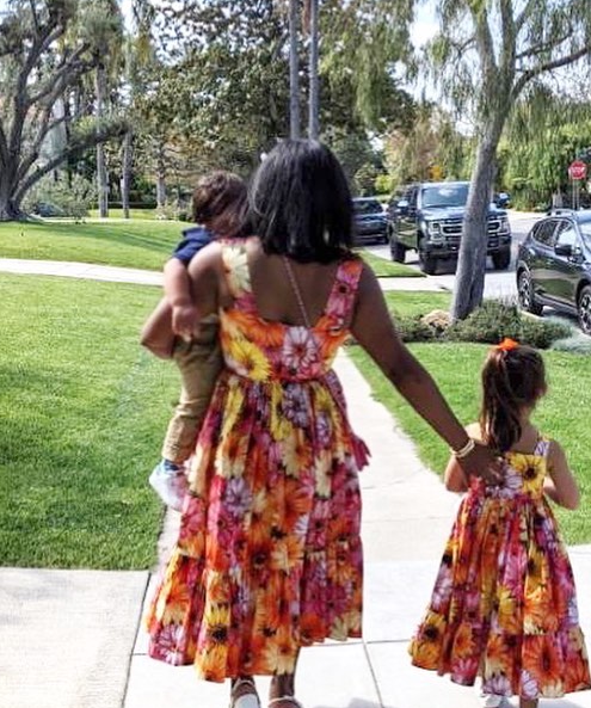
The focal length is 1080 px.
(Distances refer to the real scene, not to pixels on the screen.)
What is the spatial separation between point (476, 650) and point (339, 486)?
2.25 ft

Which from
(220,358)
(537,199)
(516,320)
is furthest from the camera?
(537,199)

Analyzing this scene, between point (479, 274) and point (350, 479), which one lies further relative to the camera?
point (479, 274)

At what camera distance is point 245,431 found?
9.96 ft

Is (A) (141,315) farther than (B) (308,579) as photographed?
Yes

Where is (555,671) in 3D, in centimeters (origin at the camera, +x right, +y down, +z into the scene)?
(75, 92, 315)

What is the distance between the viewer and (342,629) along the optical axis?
125 inches

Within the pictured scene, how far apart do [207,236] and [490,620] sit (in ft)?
4.74

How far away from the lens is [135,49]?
38456mm

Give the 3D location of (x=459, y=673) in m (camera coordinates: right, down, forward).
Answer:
(0.50, 0.97, 3.30)

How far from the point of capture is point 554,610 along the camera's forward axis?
10.4ft

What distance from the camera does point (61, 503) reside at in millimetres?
5776

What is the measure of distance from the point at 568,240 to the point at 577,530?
9.52 m

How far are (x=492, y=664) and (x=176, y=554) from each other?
985mm

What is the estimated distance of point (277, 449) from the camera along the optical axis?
9.94ft

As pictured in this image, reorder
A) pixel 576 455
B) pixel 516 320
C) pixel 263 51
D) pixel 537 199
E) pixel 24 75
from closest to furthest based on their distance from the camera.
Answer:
pixel 576 455
pixel 516 320
pixel 24 75
pixel 263 51
pixel 537 199

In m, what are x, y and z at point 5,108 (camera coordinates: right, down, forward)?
(-9.47, -8.04, 35.49)

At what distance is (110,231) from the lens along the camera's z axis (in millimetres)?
29430

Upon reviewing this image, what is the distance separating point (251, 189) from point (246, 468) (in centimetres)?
78

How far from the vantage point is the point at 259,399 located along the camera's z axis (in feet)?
9.93

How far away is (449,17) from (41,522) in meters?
8.56

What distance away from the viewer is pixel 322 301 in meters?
3.01

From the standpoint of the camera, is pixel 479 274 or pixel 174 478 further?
pixel 479 274
